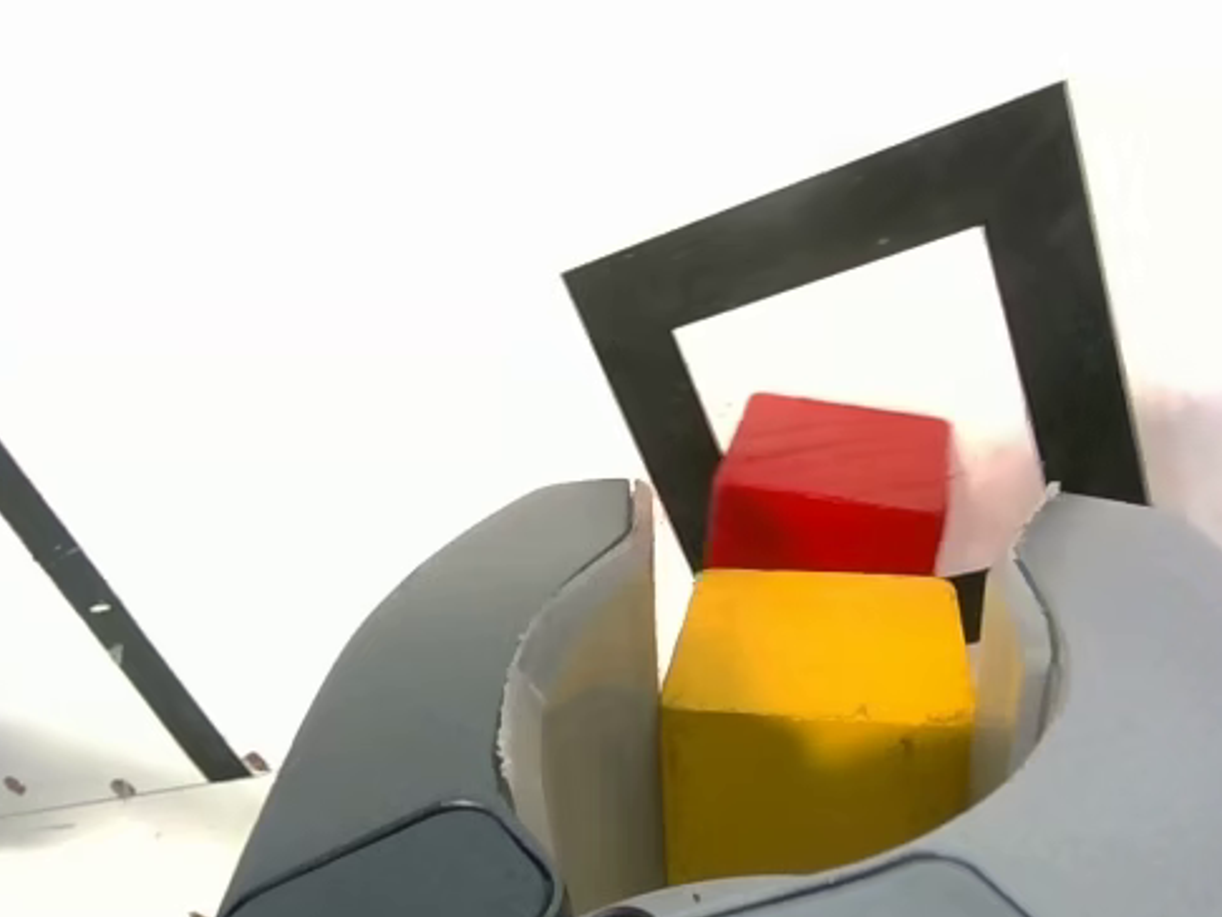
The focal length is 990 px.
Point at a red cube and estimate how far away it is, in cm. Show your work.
Position in the image: (827, 482)
Opposite edges: (713, 479), (949, 492)
Size in the image = sqrt((949 - 713)^2 + (492 - 479)^2) = 236 px
Actual size ≈ 4.1 cm
Depth = focal length * actual size / size in the image = 990 * 4.1 / 236 = 17.2 cm
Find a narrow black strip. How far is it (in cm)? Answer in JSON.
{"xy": [31, 530], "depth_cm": 27.9}
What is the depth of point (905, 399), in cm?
19.6
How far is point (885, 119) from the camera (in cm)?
17.0
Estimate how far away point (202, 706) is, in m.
0.302
